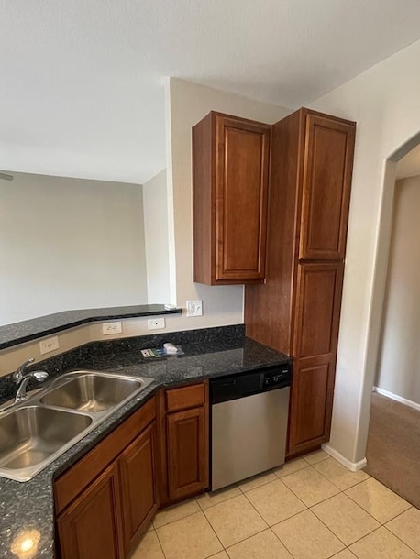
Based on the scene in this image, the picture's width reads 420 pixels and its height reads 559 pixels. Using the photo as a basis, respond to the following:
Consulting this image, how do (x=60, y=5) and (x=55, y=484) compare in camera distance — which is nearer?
(x=55, y=484)

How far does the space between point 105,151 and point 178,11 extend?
2.24m

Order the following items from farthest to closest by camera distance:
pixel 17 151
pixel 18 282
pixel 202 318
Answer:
pixel 18 282, pixel 17 151, pixel 202 318

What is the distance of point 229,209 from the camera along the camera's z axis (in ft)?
6.84

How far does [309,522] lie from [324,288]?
58.4 inches

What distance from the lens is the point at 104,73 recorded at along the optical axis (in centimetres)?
218

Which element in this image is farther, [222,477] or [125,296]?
[125,296]

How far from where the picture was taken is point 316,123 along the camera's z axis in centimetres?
199

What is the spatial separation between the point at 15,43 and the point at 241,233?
159 centimetres

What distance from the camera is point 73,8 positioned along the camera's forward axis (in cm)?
164

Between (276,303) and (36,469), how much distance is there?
1.65 metres

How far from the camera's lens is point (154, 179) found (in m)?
4.61

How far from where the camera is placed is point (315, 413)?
2185mm

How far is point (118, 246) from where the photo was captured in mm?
4872

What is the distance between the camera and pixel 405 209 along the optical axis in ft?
11.1

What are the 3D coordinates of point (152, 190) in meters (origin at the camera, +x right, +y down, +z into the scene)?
(-0.80, -1.22, 4.68)

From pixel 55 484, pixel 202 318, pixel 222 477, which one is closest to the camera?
pixel 55 484

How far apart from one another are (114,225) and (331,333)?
146 inches

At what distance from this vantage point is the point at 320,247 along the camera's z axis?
2.07 m

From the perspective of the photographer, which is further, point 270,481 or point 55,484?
point 270,481

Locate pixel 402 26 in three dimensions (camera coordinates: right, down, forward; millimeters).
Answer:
(982, -1261, 1719)

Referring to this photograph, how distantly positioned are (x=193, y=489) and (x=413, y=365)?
273 cm

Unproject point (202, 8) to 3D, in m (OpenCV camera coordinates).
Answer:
(-0.03, -1.23, 1.63)
